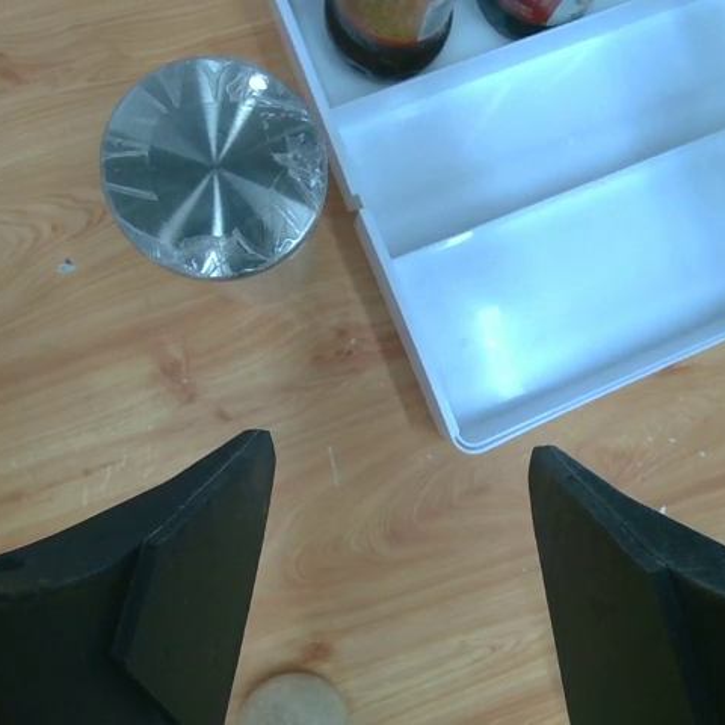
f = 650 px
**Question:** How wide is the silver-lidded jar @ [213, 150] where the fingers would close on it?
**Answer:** 6.8cm.

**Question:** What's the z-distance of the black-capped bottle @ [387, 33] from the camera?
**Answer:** 31.3cm.

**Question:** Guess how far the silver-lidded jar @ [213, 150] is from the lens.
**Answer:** 19.9cm.

